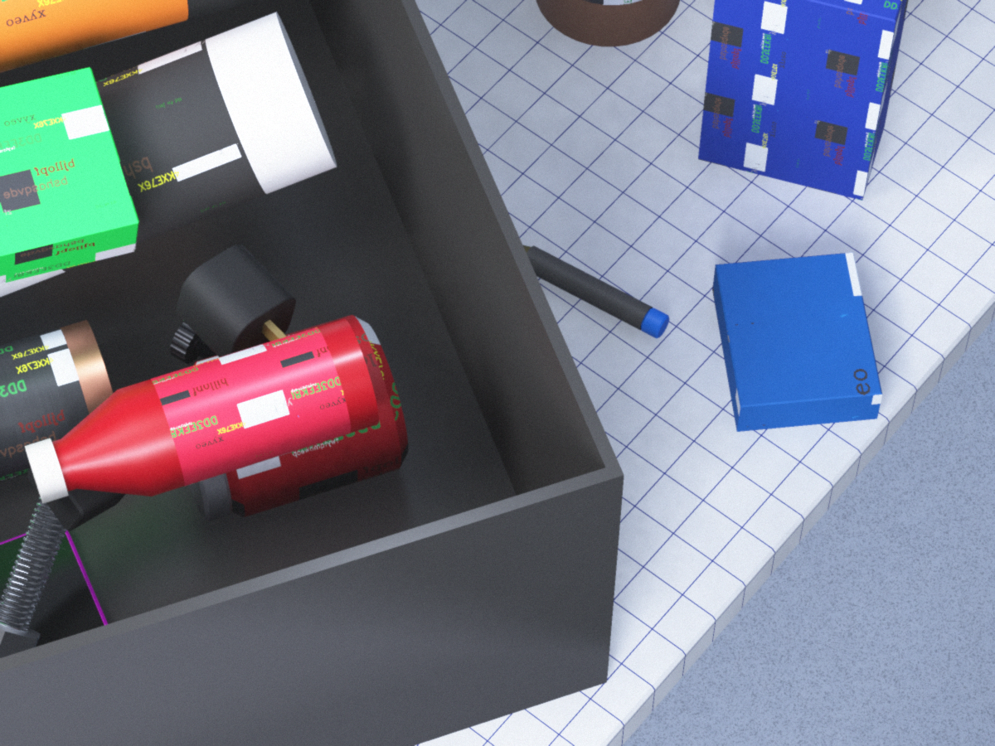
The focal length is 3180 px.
In the comparison between the marker at column 597, row 293 and the point at column 453, row 574, the closer to the camera is the point at column 453, row 574.
By my estimate, the bolt at column 28, row 581 is one hundred sixty-three centimetres from the camera.
The distance between the lens and the bottle at column 214, row 418 is one hundred fifty-seven centimetres.
Measured in 3D, the distance from the bolt at column 28, row 581 to the bottle at column 214, row 418 is fourteen centimetres.
The plug at column 235, row 302 sits one hundred sixty-three centimetres from the camera.
